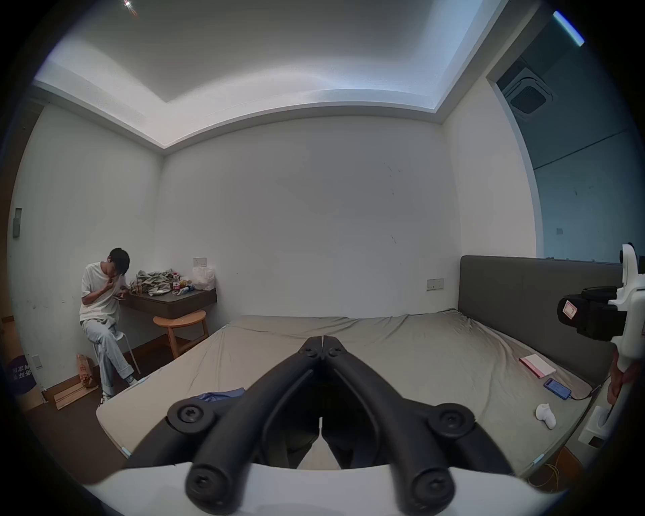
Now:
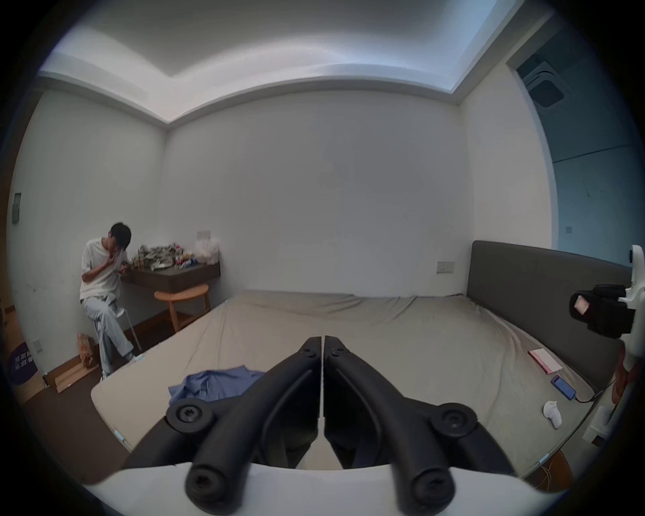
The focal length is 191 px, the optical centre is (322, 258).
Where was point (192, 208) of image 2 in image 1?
[188, 235]
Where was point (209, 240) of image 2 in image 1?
[205, 267]
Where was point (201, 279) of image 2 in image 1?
[198, 306]
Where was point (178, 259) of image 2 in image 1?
[176, 285]
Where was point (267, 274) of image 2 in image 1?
[262, 300]
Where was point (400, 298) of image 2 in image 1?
[393, 317]
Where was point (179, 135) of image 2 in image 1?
[175, 161]
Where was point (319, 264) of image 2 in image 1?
[312, 289]
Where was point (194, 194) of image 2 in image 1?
[190, 221]
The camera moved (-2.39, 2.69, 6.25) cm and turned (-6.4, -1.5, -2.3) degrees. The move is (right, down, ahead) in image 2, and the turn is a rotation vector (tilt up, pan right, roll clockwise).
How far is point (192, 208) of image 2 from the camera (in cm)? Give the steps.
In image 1: (188, 235)
Lens distortion: too large to triangulate
Estimated depth ≈ 159.4 cm
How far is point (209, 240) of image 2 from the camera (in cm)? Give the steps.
In image 1: (205, 267)
Lens distortion: too large to triangulate
Estimated depth ≈ 157.5 cm
